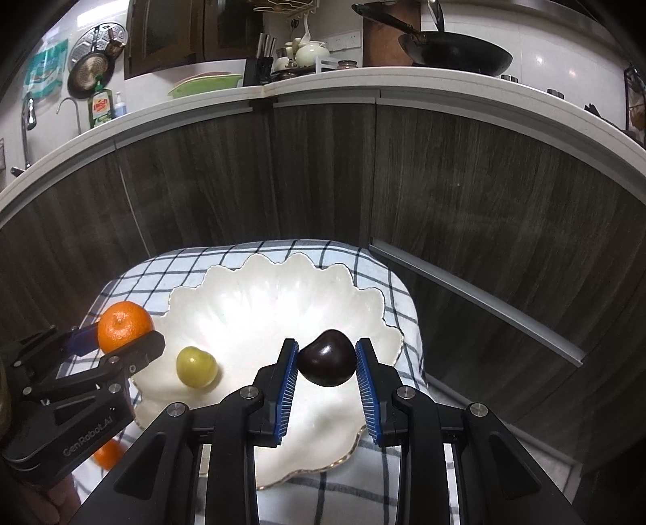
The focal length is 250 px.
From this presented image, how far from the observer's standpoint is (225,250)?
46.5 cm

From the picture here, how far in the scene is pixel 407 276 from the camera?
0.55 meters

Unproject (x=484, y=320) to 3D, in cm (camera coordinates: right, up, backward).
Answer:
(33.0, -8.7, -44.1)

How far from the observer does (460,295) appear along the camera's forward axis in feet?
1.52

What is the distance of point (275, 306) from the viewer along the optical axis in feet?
1.08

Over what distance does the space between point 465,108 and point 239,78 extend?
0.87 m

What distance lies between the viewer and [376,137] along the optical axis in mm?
433

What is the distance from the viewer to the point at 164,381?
217 millimetres

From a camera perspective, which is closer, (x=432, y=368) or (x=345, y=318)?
(x=345, y=318)

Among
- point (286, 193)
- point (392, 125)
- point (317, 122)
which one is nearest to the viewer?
point (392, 125)

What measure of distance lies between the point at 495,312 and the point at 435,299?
14.4cm

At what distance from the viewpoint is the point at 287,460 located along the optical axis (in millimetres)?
171

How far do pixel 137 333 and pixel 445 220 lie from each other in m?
0.48

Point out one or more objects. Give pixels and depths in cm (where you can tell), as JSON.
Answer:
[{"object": "knife block", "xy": [259, 69], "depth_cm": 77.8}, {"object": "black wok", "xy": [456, 51]}, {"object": "cream teapot", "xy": [311, 53]}, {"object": "green dish", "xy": [202, 86], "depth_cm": 61.2}, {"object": "green soap bottle", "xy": [99, 107]}, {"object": "pan", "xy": [87, 73]}]

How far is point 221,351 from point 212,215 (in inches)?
19.70

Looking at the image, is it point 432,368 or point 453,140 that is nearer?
point 453,140

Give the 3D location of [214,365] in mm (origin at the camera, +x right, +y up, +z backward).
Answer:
(-119, -93, -236)

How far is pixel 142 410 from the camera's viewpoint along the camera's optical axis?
0.16 metres
